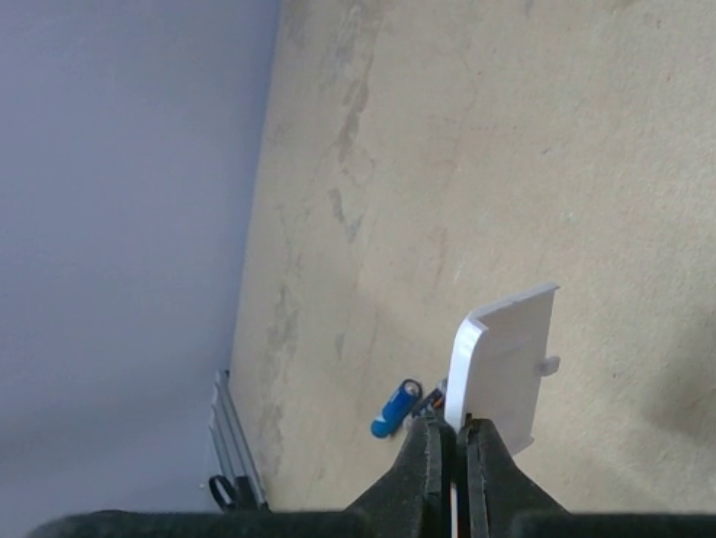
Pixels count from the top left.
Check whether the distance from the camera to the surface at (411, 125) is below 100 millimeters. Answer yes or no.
no
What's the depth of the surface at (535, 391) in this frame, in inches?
6 inches
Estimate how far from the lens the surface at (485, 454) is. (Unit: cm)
10 centimeters
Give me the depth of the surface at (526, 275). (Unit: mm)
219 millimeters
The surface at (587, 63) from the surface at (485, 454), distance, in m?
0.15 meters
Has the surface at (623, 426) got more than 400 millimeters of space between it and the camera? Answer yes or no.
no
